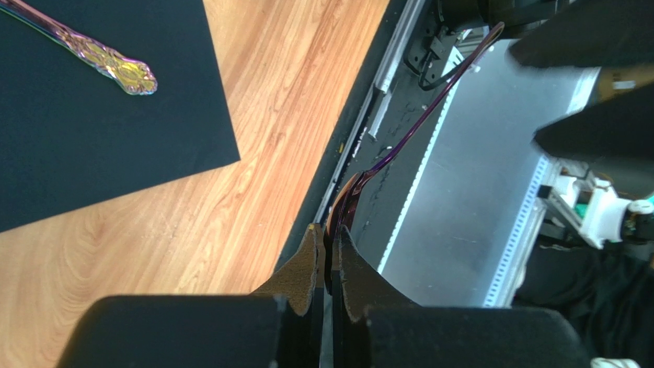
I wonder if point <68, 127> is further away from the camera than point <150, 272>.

Nope

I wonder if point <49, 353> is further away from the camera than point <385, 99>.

Nope

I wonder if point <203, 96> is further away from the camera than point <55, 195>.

Yep

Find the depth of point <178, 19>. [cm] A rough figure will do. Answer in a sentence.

The depth is 28 cm.

